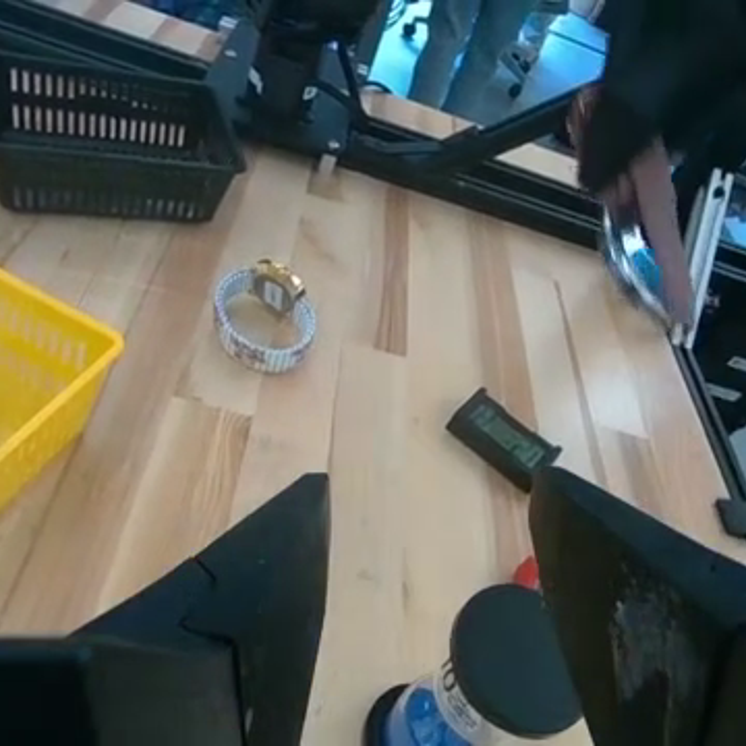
Q1. nearer the camera? the wristwatch at pixel column 264, row 280 or the black top cap at pixel column 512, row 680
A. the wristwatch B. the black top cap
A1. B.

Q2. open gripper how much for the wristwatch at pixel column 264, row 280?
A. 5.6 cm B. 11.0 cm C. 2.9 cm
A2. A.

